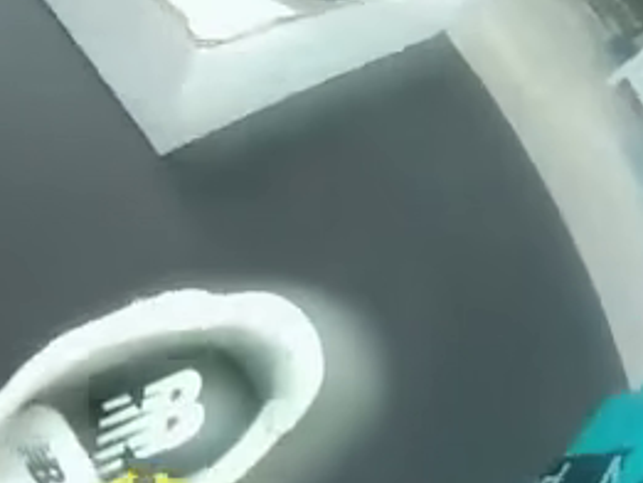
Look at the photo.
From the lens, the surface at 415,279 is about 34.0 cm away.
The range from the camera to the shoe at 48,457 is 15.1 cm.
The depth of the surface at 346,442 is 28.5 cm.
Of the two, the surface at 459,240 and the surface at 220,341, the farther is the surface at 459,240.
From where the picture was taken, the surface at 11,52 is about 27.4 cm away.
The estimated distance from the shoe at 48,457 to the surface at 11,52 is 25.5 cm.
